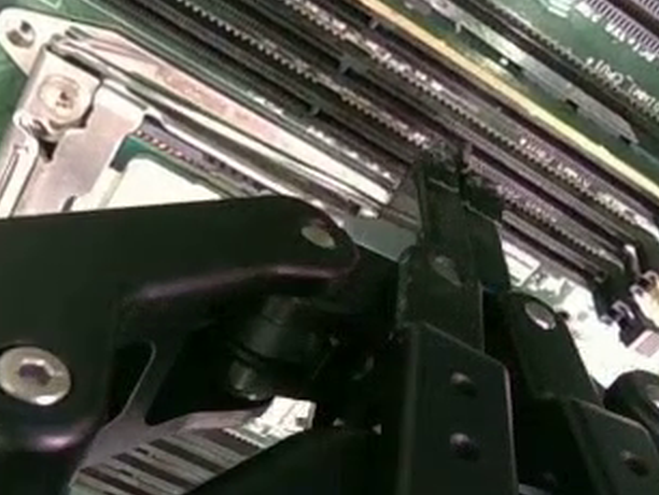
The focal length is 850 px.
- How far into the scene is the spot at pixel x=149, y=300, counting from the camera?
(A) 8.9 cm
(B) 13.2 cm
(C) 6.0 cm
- (A) 8.9 cm
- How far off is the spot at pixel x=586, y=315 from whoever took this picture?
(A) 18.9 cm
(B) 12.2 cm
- (A) 18.9 cm
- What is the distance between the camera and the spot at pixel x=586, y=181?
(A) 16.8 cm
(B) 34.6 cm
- (A) 16.8 cm
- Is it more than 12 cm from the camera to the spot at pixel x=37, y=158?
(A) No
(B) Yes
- (B) Yes
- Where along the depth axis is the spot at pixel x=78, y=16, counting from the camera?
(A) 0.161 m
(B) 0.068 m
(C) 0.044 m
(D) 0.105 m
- (A) 0.161 m
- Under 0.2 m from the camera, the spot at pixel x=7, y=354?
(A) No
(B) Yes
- (B) Yes
